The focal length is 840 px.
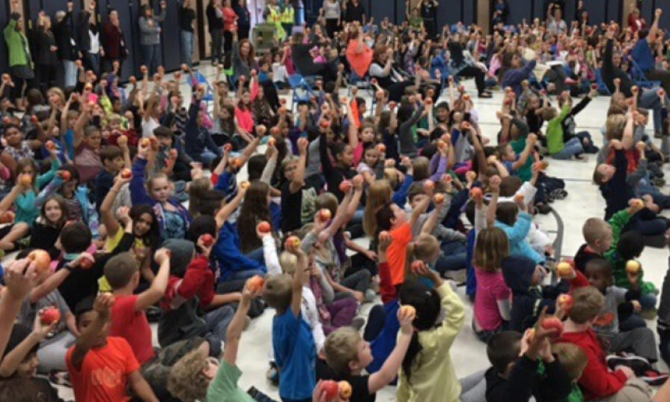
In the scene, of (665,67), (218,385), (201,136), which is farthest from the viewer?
(665,67)

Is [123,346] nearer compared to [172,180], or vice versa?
[123,346]

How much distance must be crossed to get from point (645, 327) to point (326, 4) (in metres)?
20.0

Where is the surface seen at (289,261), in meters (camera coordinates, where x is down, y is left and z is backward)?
(0.37, 0.28, -5.13)

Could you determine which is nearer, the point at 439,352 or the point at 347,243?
the point at 439,352

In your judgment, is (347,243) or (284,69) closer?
(347,243)

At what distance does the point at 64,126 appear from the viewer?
9105mm

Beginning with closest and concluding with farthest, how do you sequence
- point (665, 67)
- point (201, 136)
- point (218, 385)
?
point (218, 385) → point (201, 136) → point (665, 67)

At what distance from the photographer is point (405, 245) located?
5595 millimetres

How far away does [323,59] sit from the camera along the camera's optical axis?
50.4 feet

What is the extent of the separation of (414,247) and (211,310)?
1.68 metres

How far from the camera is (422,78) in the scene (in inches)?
551

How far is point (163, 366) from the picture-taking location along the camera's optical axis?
474 cm

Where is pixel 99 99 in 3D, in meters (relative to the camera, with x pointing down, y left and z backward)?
(-1.36, 3.16, -11.36)

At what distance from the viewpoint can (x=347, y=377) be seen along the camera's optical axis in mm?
3669

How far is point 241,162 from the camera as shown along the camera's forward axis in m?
6.88

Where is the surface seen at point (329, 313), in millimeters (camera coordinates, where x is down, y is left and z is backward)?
(764, 34, -5729)

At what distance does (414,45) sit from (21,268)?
48.6 ft

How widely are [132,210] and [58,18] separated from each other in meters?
11.3

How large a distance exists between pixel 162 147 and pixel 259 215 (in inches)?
118

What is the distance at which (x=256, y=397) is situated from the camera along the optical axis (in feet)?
15.5

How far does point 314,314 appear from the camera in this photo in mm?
4976

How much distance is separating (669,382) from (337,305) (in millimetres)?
2980
